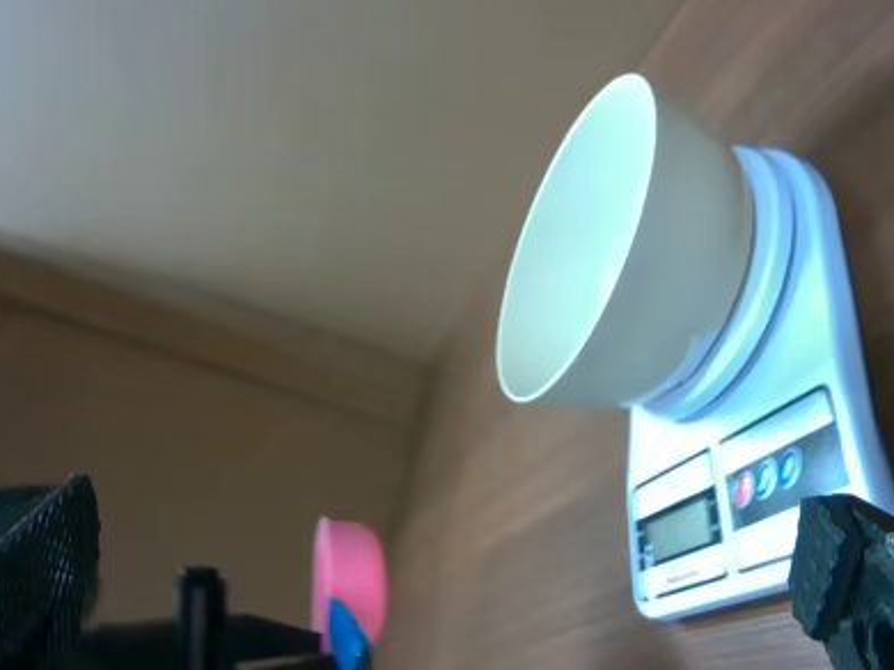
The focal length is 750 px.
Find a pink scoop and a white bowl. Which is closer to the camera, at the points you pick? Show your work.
Pink scoop: pixel (351, 577), depth ~ 39.8 cm
White bowl: pixel (631, 258), depth ~ 28.3 cm
Depths: 28.3 < 39.8
Closer: white bowl
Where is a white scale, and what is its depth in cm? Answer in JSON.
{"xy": [753, 439], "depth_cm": 30.4}
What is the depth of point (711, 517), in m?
0.317
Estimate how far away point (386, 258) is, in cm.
96.0
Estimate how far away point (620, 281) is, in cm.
28.5
